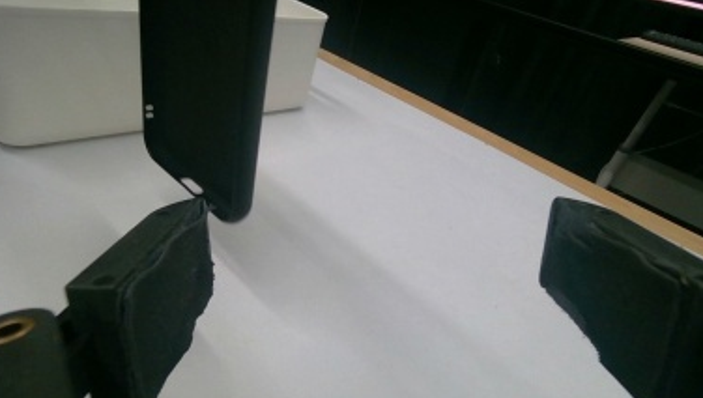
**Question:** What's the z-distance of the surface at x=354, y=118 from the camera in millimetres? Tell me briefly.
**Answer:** 439 mm.

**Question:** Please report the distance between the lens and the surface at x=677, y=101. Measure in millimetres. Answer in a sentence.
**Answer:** I'd say 1404 mm.

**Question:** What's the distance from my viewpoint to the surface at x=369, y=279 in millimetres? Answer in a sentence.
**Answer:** Its depth is about 243 mm.

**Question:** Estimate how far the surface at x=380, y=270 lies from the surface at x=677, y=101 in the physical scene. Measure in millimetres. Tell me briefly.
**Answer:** Approximately 1632 mm.

